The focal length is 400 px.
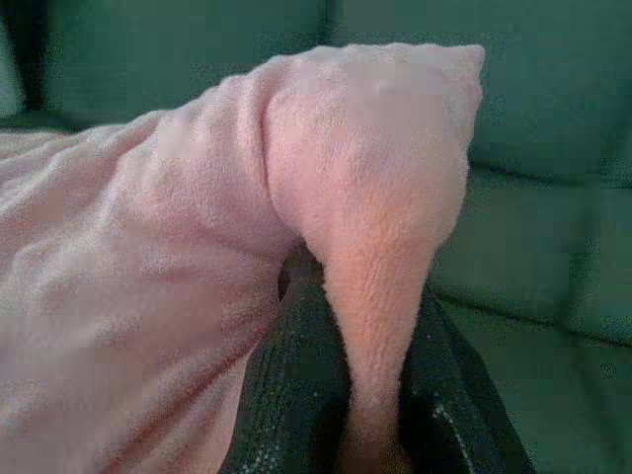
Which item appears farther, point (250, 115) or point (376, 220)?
point (250, 115)

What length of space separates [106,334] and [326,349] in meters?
0.056

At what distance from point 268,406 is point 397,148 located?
1.81 inches

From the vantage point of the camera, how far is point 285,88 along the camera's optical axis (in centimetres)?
9.8

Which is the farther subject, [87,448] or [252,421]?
[87,448]

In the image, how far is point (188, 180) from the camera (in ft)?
0.321

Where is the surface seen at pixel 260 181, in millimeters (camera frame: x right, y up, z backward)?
(-14, 12, -93)

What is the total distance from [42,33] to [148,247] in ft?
3.246

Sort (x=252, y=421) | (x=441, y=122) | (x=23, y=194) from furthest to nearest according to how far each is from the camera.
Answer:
1. (x=23, y=194)
2. (x=441, y=122)
3. (x=252, y=421)

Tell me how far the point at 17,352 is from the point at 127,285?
0.026 m

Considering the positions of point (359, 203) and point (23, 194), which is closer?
point (359, 203)

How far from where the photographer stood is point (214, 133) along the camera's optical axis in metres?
0.099

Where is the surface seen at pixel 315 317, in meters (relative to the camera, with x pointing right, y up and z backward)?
(0.000, -0.013, -0.064)

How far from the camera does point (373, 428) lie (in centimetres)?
6.0

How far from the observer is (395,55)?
11.2 centimetres

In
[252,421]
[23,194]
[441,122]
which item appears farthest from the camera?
[23,194]

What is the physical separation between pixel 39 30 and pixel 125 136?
0.933 meters

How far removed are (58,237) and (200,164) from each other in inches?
1.81

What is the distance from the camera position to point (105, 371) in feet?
0.281

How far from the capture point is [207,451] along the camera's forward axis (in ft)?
0.271

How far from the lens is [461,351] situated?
6.2 centimetres

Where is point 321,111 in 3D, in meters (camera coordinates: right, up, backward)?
(0.001, 0.025, -0.082)

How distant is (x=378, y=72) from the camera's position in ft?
0.309
